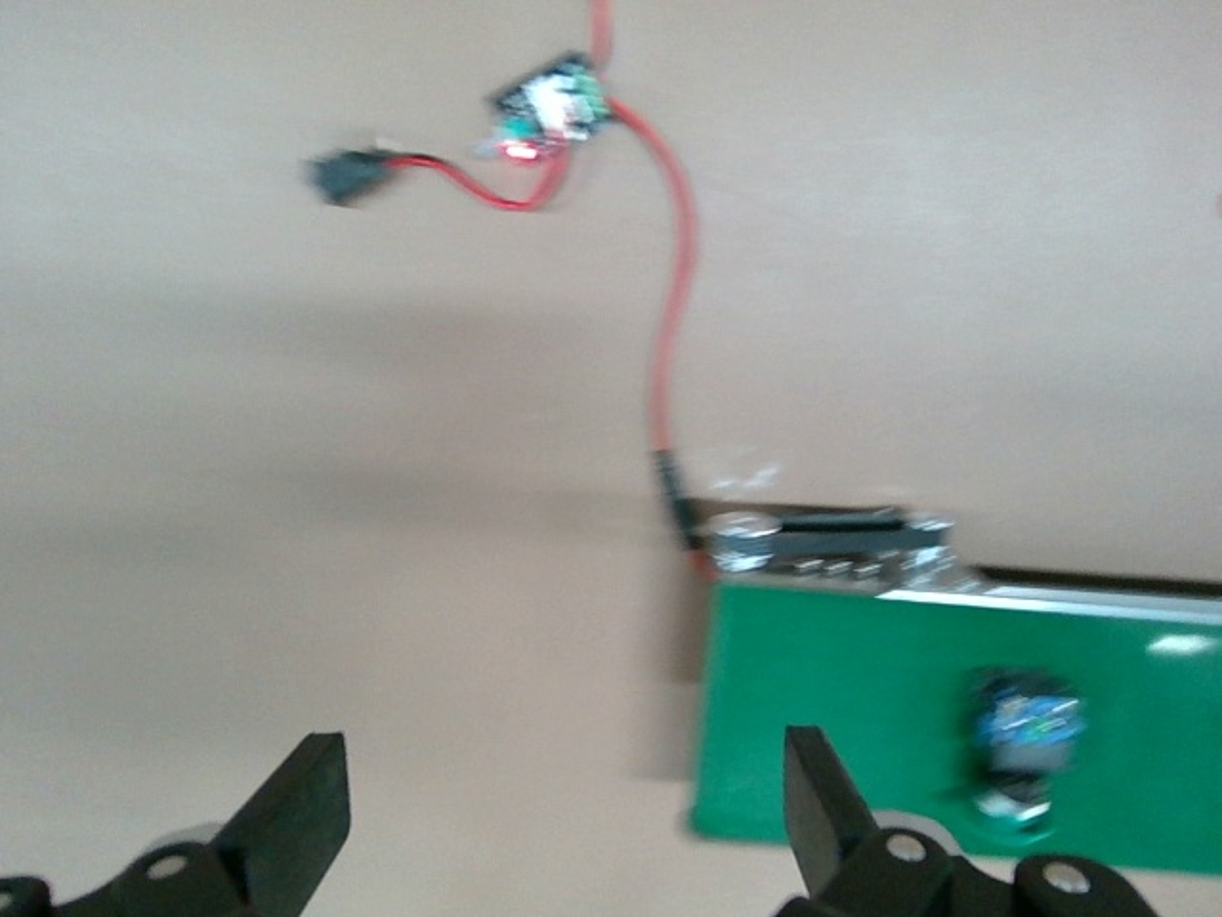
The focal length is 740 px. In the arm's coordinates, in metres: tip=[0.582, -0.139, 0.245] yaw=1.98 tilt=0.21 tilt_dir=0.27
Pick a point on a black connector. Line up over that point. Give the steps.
Black connector: pixel (346, 176)
Going straight down, the gripper lands at: (609, 446)
Offset right in the image ≈ -0.124 m
Offset up in the image ≈ 0.142 m
Image right, in the arm's axes = (cos(yaw), sin(yaw)) = (cos(1.98), sin(1.98)) = (-0.398, 0.917)
Image up, in the arm's axes = (-sin(yaw), cos(yaw)) = (-0.917, -0.398)
Move = offset right * image right + offset up * image up = -0.124 * (-0.398, 0.917) + 0.142 * (-0.917, -0.398) = (-0.081, -0.170) m
New position = tip + move = (0.582, -0.139) + (-0.081, -0.170) = (0.501, -0.309) m
Distance to move = sqrt((-0.081)^2 + (-0.170)^2) = 0.188 m
Lined up already (within 0.02 m)? 0.188 >= 0.02, so no
